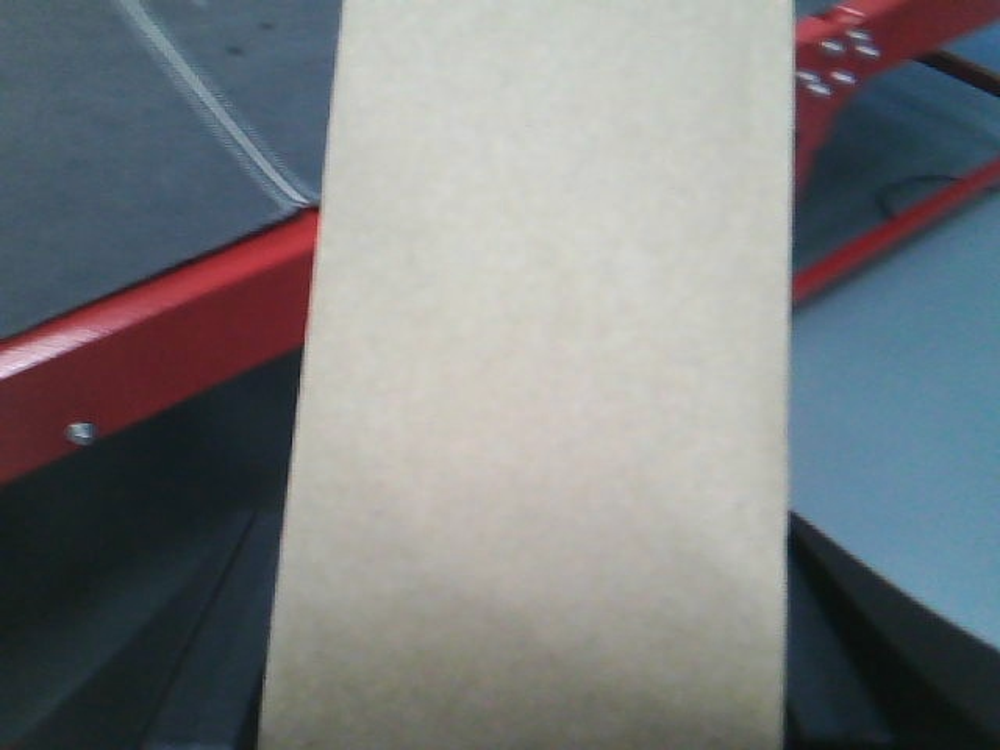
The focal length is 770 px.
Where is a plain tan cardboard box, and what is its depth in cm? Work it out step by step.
Position in the image: (547, 392)
Edges: (303, 371), (788, 379)
Apparent size = √((788 - 303)² + (379 - 371)²) = 485 px
Physical size ≈ 5.2 cm
Depth = focal length · physical size / apparent size = 770 · 5.2 / 485 = 8.3 cm
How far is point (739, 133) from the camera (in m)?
0.088
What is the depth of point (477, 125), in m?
0.088
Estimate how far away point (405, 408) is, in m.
0.082
